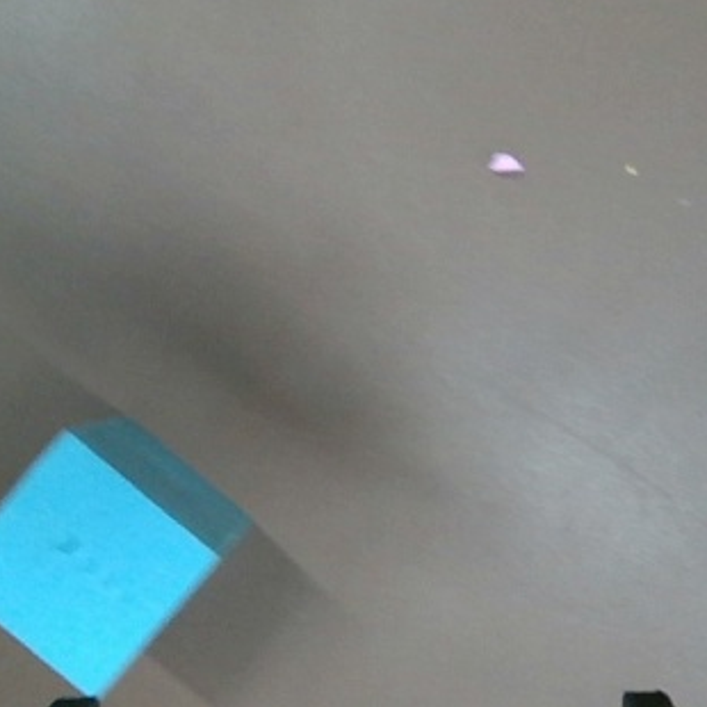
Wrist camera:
| the light blue block at <110, 530> est. width | 6.0 cm |
| the light blue block at <110, 530> camera depth | 26.3 cm |
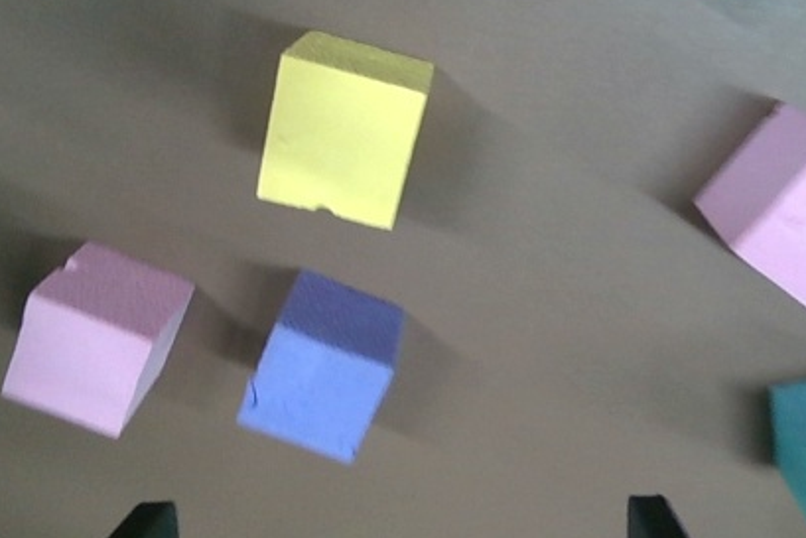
| the purple block at <326, 365> est. width | 5.9 cm |
| the pink cube at <803, 207> camera depth | 31.5 cm |
